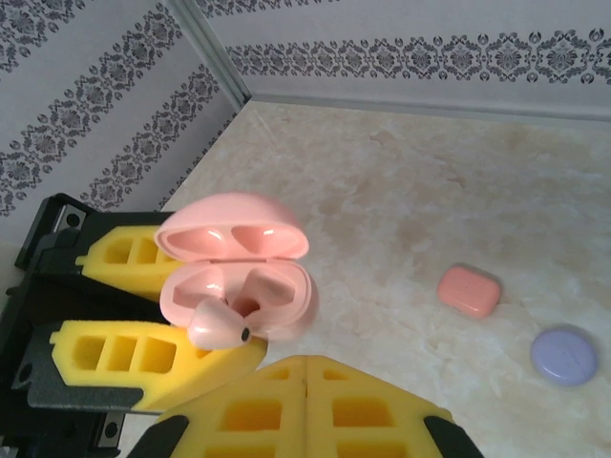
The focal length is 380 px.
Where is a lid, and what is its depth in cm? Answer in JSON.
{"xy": [232, 224], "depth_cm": 10.6}
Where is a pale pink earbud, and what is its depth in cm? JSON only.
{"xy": [217, 328], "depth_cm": 9.8}
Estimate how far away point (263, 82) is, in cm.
81.3
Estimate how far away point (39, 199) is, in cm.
63.5
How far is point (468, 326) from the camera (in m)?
0.391
